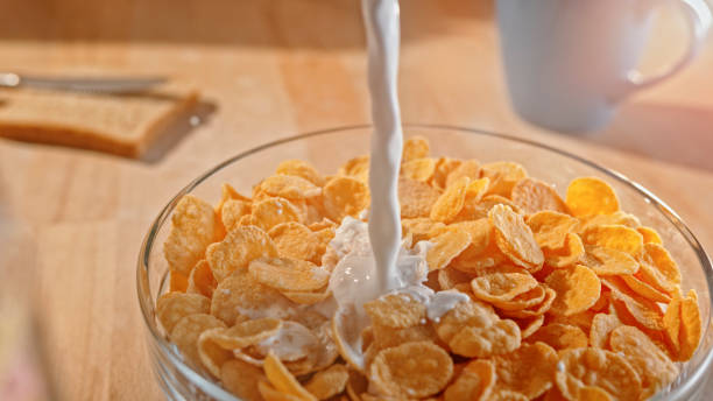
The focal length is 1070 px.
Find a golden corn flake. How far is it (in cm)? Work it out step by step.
Pixel: (247, 300)
Edge pixels: (213, 296), (288, 304)
Apparent span = sqrt((288 - 213)^2 + (304 - 296)^2) = 75 px
Physical span: about 2.2 cm
Distance = focal length * physical span / apparent span = 1070 * 2.2 / 75 = 31.4 cm
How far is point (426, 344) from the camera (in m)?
0.294
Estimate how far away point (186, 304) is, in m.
0.314
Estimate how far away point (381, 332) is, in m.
0.298
